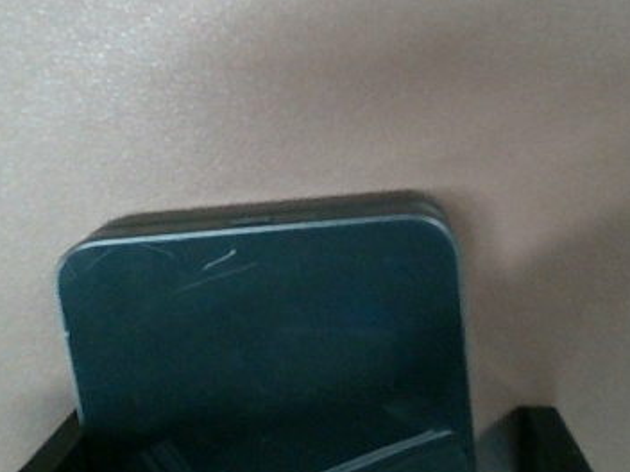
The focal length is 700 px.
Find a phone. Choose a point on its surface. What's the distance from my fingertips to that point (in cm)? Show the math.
Where the fingertips would meet: pixel (324, 424), depth ≈ 16.4 cm
Phone: pixel (267, 353), depth ≈ 12.4 cm
Forward = object depth - fingertip depth = 12.4 - 16.4 = -4.0 cm
Right of the fingertips ≈ -0.7 cm
Down from the fingertips ≈ -2.8 cm
Distance = sqrt(forward^2 + right^2 + down^2) = sqrt((-4.0)^2 + (-0.7)^2 + (-2.8)^2) = 4.9 cm
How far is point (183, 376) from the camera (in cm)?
12.5
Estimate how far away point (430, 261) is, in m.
0.119
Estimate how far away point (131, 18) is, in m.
0.129
